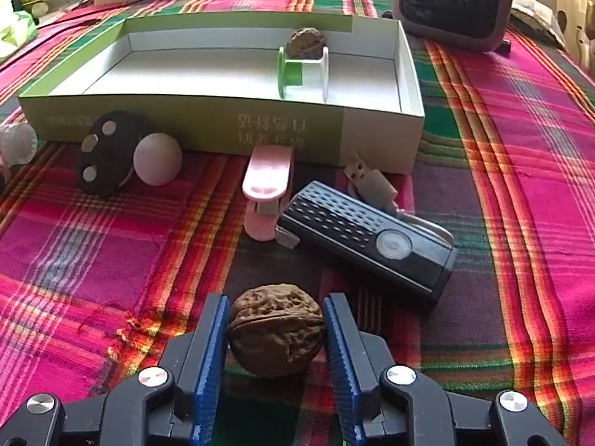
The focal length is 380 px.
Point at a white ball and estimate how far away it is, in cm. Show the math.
Location: (159, 153)
Edge pixels: (157, 133), (157, 185)
Size in the image = 185 - 133 = 52 px
Actual size ≈ 2.5 cm
Distance = focal length × actual size / size in the image = 380 × 2.5 / 52 = 18.3 cm
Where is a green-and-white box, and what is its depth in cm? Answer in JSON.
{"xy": [200, 75], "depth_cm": 26.4}
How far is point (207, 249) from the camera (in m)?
0.155
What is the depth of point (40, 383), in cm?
11.1
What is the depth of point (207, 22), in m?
0.283
